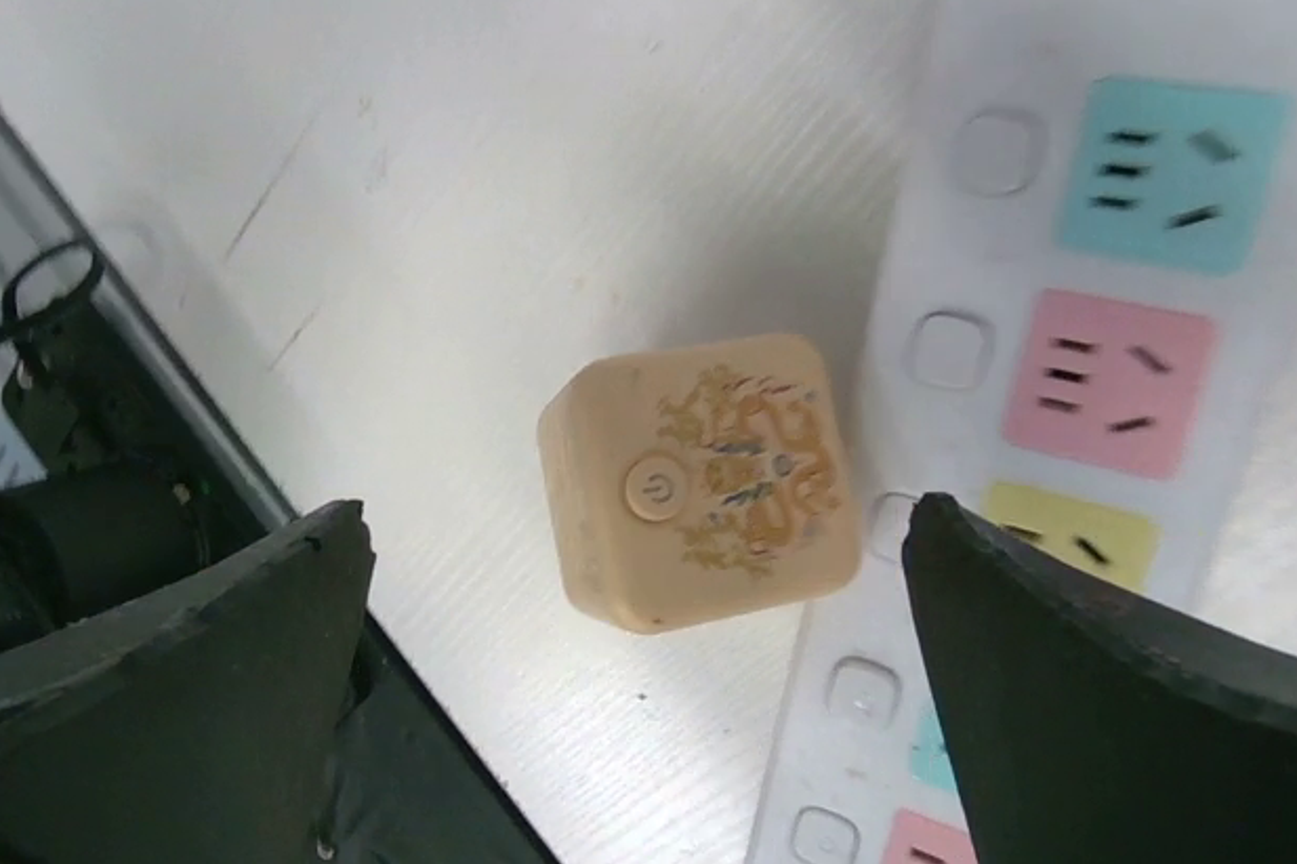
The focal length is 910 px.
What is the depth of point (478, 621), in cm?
29.8
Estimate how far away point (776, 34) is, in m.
0.227
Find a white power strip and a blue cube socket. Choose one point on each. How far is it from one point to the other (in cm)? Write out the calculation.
White power strip: pixel (1165, 24), depth ≈ 16.9 cm
Blue cube socket: pixel (1178, 144), depth ≈ 17.1 cm
Difference in the image plane ≈ 2.2 cm
Depth difference = 17.1 - 16.9 = 0.2 cm
Total distance = sqrt(difference in the image plane^2 + depth difference^2) = sqrt(2.2^2 + 0.2^2) = 2.2 cm
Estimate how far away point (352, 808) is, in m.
0.341
